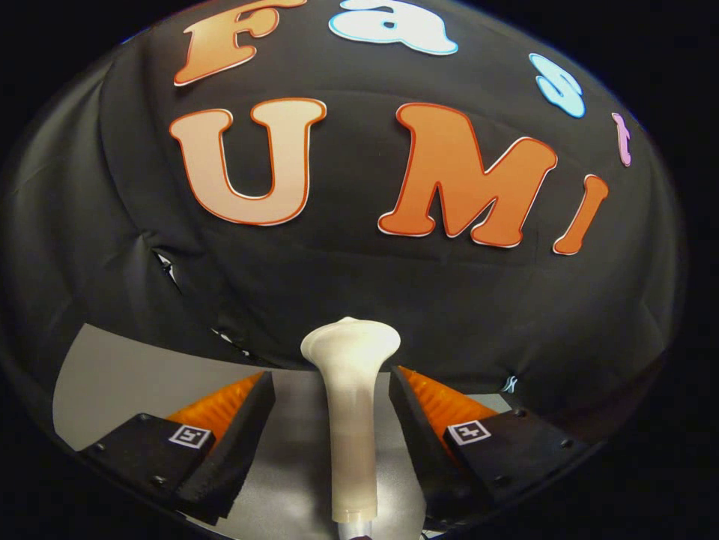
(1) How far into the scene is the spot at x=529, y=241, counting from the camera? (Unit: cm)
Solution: ~56.5 centimetres
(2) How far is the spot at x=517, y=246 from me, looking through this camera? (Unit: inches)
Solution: ~22.8 inches
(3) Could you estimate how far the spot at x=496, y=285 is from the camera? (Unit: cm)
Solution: ~67.6 centimetres
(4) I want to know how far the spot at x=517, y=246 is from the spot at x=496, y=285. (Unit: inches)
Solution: ~6.5 inches
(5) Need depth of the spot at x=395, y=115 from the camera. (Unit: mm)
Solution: ~382 millimetres
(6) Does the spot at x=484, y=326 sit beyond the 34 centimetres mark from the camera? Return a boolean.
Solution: true
